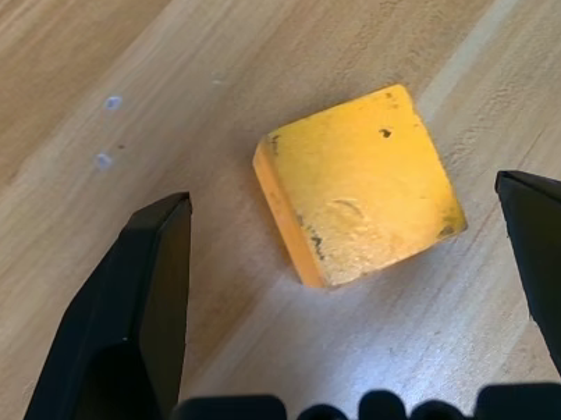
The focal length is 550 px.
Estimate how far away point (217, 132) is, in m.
0.17
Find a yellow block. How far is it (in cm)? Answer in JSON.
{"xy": [357, 187], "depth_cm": 13.0}
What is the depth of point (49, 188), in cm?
16.1
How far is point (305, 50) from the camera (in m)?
0.17
